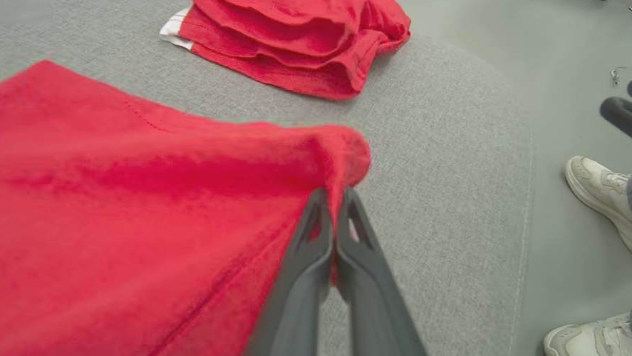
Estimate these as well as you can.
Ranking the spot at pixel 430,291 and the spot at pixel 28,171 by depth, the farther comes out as the spot at pixel 430,291.
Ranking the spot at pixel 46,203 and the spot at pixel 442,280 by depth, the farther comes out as the spot at pixel 442,280.
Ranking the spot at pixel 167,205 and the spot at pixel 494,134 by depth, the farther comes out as the spot at pixel 494,134.
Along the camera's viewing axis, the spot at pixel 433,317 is 7.0 inches out.
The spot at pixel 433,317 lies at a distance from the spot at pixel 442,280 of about 0.9 inches.
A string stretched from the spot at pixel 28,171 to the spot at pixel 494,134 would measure 12.0 inches.
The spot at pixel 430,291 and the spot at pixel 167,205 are 5.4 inches apart.
